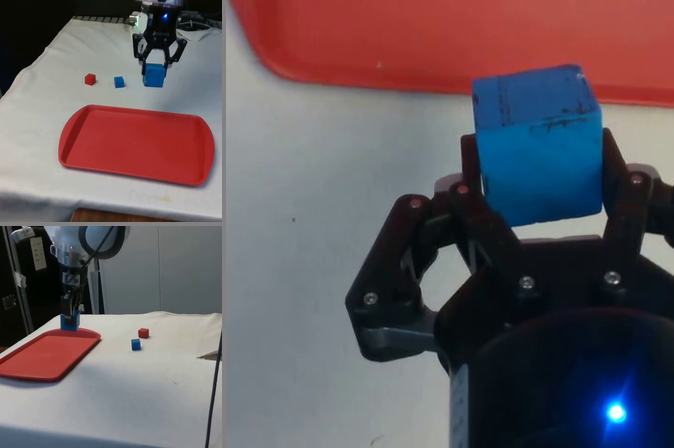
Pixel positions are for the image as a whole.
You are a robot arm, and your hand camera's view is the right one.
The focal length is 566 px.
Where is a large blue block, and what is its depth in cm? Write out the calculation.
Pixel: (538, 142)
Edge pixels: (479, 154), (603, 137)
Apparent size = √((603 − 479)² + (154 − 137)²) = 125 px
Physical size ≈ 4.2 cm
Depth = focal length × physical size / apparent size = 566 × 4.2 / 125 = 19.0 cm
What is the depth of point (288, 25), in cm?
33.9
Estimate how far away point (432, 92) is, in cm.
36.0
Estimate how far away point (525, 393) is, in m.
0.11
